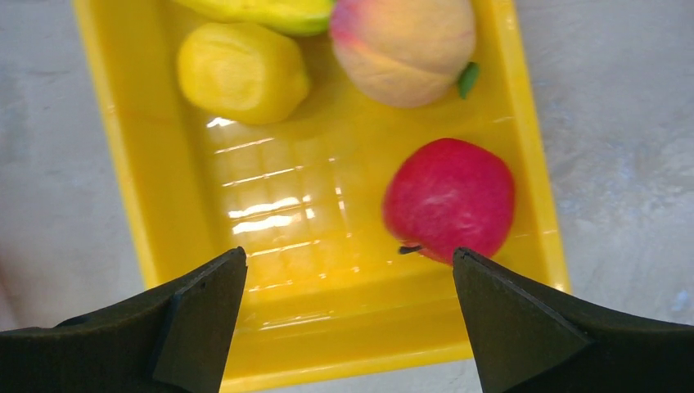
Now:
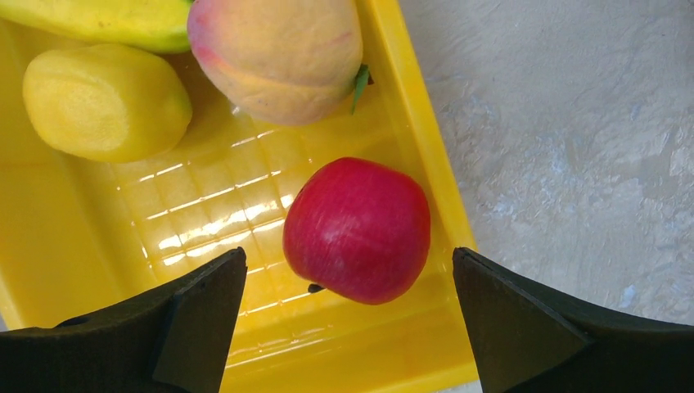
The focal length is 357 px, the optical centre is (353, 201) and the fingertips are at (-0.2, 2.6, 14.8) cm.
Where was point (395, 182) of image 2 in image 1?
[494, 162]
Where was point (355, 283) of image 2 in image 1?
[454, 242]
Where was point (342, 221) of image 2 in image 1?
[451, 187]
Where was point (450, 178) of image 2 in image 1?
[542, 164]
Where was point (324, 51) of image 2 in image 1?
[451, 43]
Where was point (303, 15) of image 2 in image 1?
[439, 12]
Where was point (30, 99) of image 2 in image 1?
[188, 61]
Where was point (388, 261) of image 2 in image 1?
[485, 227]
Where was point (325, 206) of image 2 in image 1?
[435, 173]
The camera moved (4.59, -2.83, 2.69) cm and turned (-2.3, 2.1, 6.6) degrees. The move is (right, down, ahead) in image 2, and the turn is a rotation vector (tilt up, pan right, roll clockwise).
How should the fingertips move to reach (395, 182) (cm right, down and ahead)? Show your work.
Match in image 1: (494, 162)
Lens distortion: small
With the camera's turn undone = (494, 162) rotated by (2.3, -2.1, -6.6) degrees = (474, 133)
Shift in x = 474 - 395 = 79 px
Pixels from centre = 474 - 353 = 121 px
Depth = (focal length * move right - pixels from centre * move ahead) / shift = (357 * 4.59 - 121 * 2.69) / 79 = (1638.63 - 325.49) / 79 = 1313.14 / 79 = 16.6 cm
Right of the camera = (x - centre x) * depth / focal length = (395 - 353) * 16.6 / 357 = 2.0 cm
Down from the camera = (y - centre y) * depth / focal length = (182 - 201) * 16.6 / 357 = -0.9 cm
From the fingertips = (right, down, depth) - fingertips = (2.0, -0.9, 16.6) - (-0.2, 2.6, 14.8) = (2.2, -3.5, 1.8) cm
Between the fingers? no
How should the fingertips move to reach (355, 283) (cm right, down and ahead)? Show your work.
Match in image 1: (454, 242)
Lens distortion: small
With the camera's turn undone = (454, 242) rotated by (2.3, -2.1, -6.6) degrees = (443, 216)
Shift in x = 443 - 355 = 88 px
Pixels from centre = 443 - 353 = 90 px
Depth = (focal length * move right - pixels from centre * move ahead) / shift = (357 * 4.59 - 90 * 2.69) / 88 = (1638.63 - 242.1) / 88 = 1396.53 / 88 = 15.9 cm
Right of the camera = (x - centre x) * depth / focal length = (355 - 353) * 15.9 / 357 = 0.1 cm
Down from the camera = (y - centre y) * depth / focal length = (283 - 201) * 15.9 / 357 = 3.7 cm
From the fingertips = (right, down, depth) - fingertips = (0.1, 3.7, 15.9) - (-0.2, 2.6, 14.8) = (0.3, 1.1, 1.1) cm
Between the fingers? maybe
